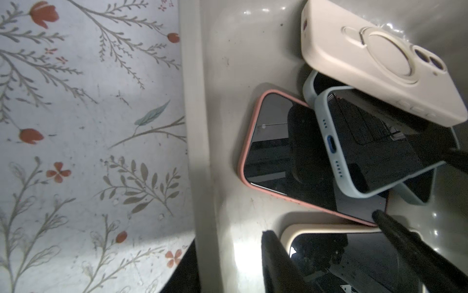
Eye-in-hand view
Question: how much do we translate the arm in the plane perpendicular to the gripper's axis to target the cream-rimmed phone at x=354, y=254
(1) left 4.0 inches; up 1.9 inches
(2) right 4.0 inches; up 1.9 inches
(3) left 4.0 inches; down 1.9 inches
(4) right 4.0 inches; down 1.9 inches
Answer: (4) right 4.0 inches; down 1.9 inches

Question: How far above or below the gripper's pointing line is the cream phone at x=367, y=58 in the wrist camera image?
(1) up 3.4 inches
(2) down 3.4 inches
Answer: (1) up 3.4 inches

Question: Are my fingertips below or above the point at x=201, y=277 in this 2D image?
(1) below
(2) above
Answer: (2) above

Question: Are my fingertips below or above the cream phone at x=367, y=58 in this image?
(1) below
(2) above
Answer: (1) below

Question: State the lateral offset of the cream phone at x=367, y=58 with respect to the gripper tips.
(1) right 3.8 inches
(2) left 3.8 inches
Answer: (1) right 3.8 inches

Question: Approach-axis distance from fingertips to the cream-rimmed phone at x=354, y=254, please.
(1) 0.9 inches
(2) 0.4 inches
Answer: (1) 0.9 inches

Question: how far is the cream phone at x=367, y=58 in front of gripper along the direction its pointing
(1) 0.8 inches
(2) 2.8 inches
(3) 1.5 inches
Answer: (2) 2.8 inches

